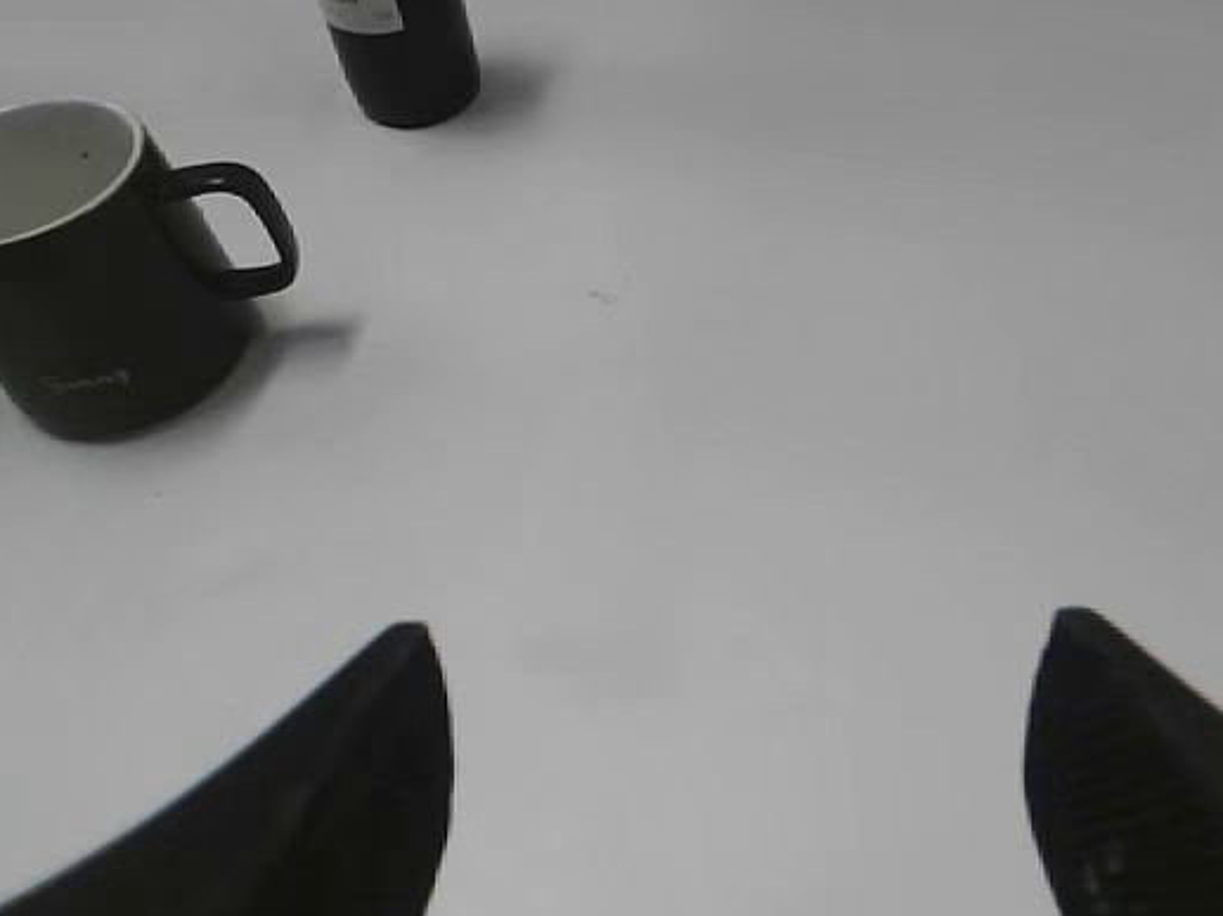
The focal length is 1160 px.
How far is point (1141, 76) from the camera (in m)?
0.531
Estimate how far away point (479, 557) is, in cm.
38.3
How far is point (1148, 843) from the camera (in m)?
0.093
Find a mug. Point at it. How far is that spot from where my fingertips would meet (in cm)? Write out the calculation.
Where the fingertips would meet: pixel (743, 709), depth ≈ 12.1 cm
Mug: pixel (121, 306), depth ≈ 38.6 cm
Ahead = object depth - fingertip depth = 38.6 - 12.1 = 26.5 cm
Right of the fingertips ≈ -20.7 cm
Down from the fingertips ≈ -7.8 cm
Straight-line distance = √(ahead² + right² + down²) = √(26.5² + (-20.7)² + (-7.8)²) = 34.5 cm
